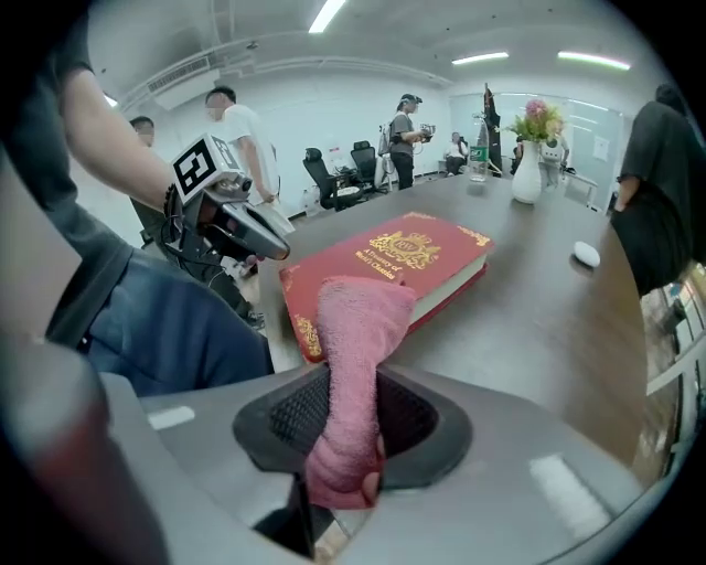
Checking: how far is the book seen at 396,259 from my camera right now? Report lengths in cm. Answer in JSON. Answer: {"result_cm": 20.1}
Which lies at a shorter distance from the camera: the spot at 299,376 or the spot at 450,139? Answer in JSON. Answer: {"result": "spot at 299,376"}
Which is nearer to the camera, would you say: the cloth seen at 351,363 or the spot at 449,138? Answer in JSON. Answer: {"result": "cloth seen at 351,363"}
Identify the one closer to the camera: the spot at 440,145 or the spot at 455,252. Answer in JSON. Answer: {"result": "spot at 455,252"}
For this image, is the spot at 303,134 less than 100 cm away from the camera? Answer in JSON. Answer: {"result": false}
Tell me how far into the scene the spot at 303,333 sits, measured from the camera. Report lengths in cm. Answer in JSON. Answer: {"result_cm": 14.2}
